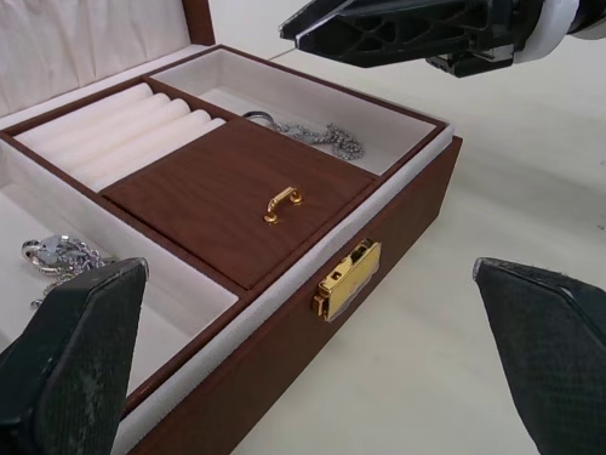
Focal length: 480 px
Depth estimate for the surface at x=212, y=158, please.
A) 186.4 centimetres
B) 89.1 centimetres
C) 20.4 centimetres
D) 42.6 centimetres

C)

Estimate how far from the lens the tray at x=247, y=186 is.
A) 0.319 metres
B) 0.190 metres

B)

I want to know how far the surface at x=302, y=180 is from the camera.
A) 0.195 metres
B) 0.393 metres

A)

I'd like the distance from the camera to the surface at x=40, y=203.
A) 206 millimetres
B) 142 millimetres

A)

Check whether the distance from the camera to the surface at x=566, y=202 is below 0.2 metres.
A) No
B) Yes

A)

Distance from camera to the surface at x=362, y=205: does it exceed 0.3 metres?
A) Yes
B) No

B)

